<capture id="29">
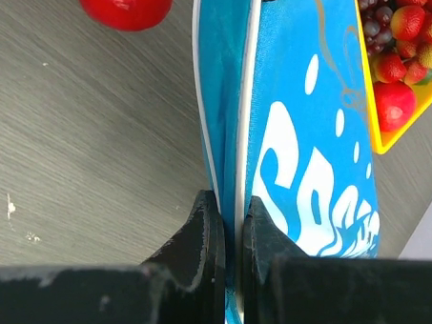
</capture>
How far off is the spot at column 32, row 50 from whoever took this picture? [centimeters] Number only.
30.3
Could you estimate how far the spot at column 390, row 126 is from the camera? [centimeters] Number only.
52.5
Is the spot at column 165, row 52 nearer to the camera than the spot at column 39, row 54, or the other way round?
spot at column 39, row 54
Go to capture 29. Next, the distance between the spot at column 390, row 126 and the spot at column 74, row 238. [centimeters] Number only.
43.7
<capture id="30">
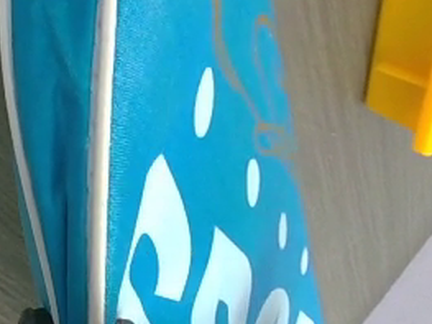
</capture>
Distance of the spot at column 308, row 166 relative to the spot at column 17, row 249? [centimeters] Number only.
27.0
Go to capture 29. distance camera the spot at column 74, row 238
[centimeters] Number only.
37.6
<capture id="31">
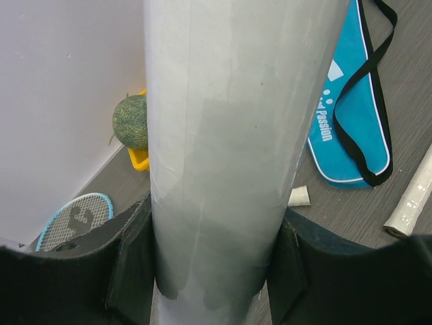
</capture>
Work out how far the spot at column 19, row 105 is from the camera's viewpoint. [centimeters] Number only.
56.0
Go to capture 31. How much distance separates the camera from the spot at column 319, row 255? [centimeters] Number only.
6.6
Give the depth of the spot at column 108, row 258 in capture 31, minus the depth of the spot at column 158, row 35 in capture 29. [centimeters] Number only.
-28.6
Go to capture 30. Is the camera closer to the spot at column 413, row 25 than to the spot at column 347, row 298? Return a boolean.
True
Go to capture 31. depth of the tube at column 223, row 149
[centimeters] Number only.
7.2
